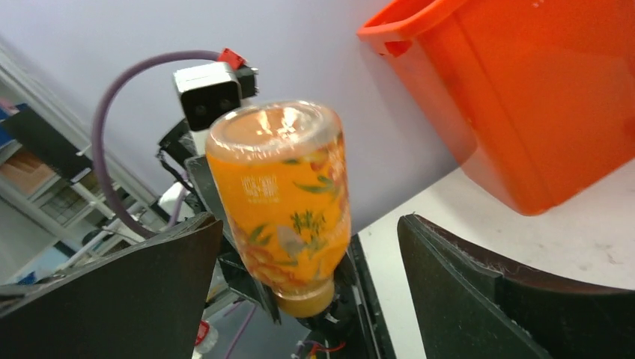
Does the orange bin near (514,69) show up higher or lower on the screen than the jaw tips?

In the camera image, the orange bin near (514,69) appears higher than the jaw tips.

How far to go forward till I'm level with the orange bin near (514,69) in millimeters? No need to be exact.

286 mm or so.

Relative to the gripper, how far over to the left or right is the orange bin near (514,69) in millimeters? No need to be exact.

Just about 256 mm to the right.

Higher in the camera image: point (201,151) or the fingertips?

Point (201,151) is higher in the camera image.

